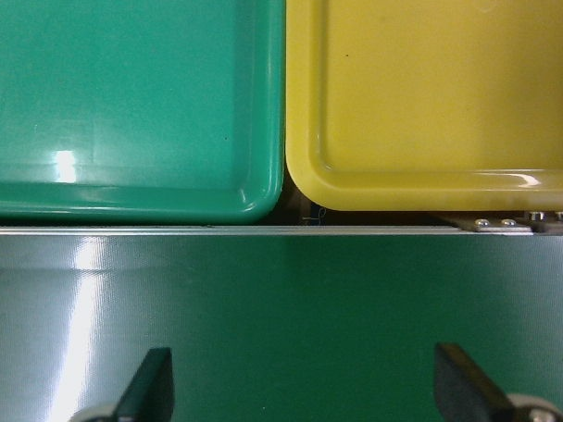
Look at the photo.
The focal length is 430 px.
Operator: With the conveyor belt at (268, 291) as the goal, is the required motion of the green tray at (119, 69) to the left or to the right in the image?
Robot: right
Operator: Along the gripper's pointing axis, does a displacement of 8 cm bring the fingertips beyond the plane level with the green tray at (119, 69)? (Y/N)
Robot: N
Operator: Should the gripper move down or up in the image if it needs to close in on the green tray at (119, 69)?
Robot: up
